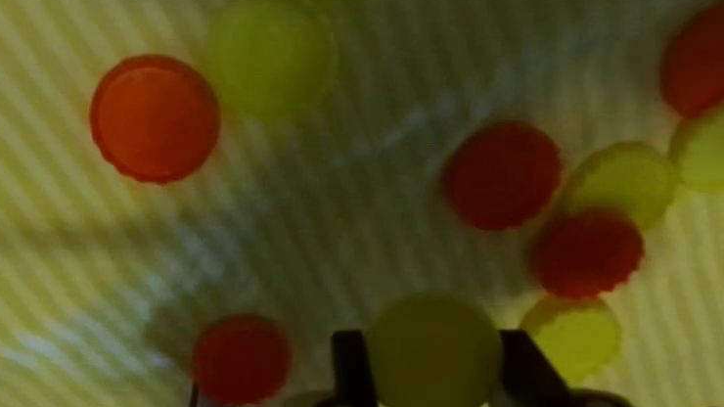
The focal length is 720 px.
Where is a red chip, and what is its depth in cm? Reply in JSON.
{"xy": [503, 171], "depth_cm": 19.8}
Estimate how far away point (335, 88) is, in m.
0.181
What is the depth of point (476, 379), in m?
0.161
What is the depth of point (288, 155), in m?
0.190
